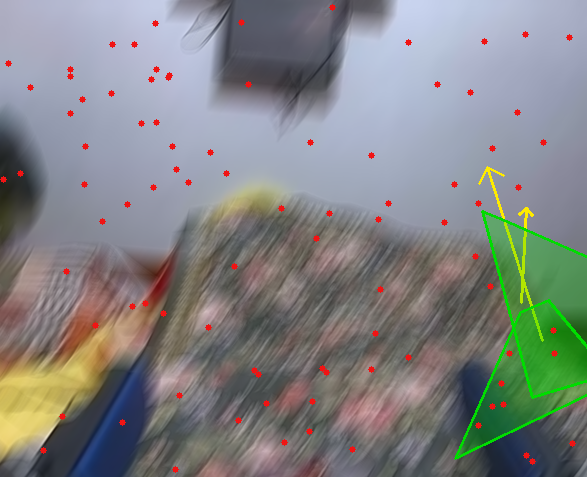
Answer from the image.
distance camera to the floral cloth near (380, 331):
0.67 m.
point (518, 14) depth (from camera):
1.53 m.
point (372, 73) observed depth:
1.60 m.
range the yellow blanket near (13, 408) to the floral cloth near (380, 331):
0.51 m.
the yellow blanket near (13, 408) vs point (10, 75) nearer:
The yellow blanket near (13, 408).
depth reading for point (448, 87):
1.62 m.
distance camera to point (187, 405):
0.44 m.
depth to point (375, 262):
0.96 m.
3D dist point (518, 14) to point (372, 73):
0.66 m.
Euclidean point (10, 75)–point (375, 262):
1.56 m.
